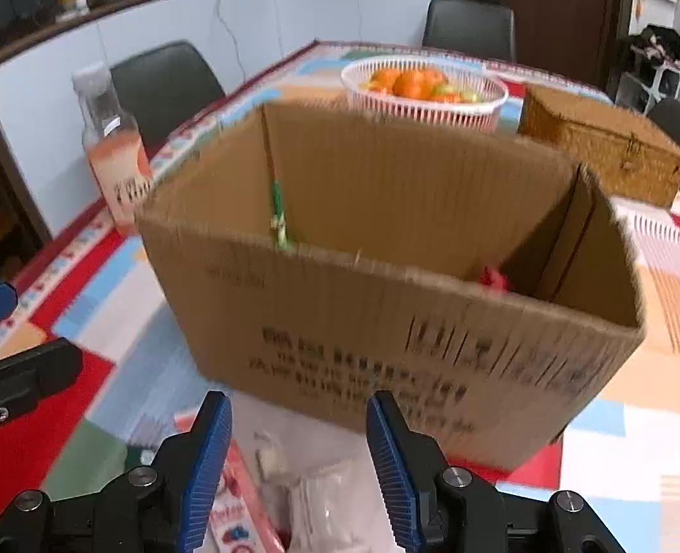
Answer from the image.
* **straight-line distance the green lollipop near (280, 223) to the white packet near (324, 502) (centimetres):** 21.5
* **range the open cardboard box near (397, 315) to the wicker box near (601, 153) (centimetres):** 46.6
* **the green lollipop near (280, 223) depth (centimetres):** 32.1
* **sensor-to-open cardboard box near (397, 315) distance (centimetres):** 15.1
